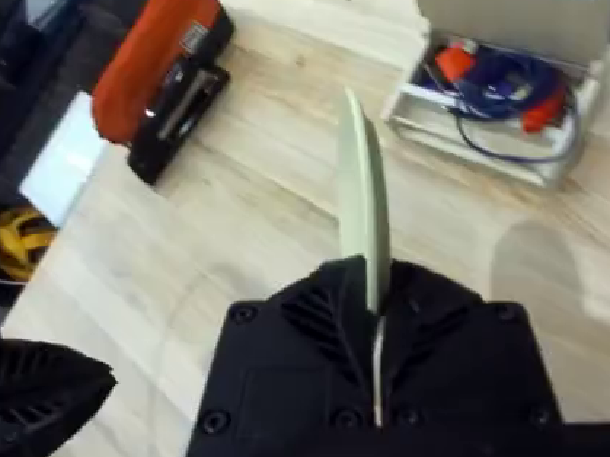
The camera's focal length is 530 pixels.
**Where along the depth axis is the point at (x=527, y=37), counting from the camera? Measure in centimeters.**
44.7 centimeters

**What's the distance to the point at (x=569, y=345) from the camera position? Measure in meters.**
0.420 meters

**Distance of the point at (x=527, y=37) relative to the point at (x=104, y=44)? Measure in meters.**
2.336 meters

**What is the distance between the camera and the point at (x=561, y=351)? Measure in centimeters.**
42.3 centimeters

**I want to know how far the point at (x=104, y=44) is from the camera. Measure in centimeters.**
243.6 centimeters

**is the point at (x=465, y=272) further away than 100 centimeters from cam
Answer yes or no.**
No

